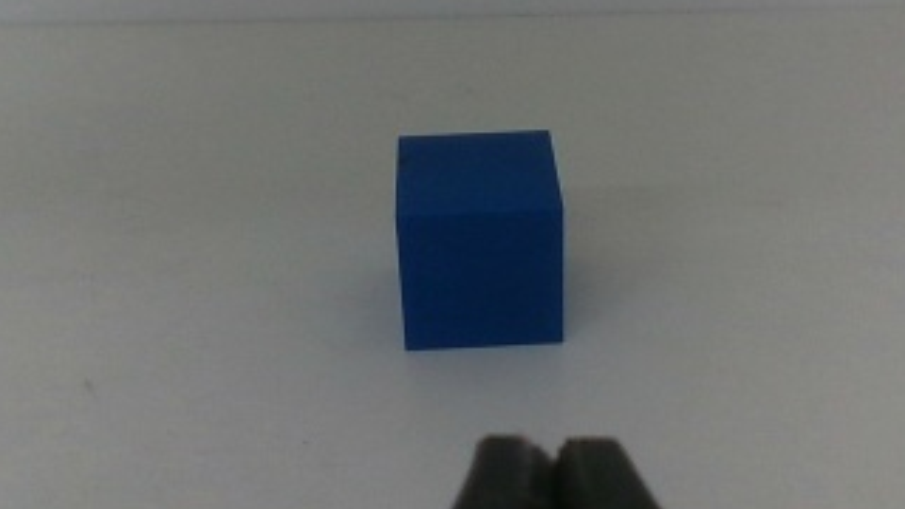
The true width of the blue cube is 2 in.
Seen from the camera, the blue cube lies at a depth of 15 in.
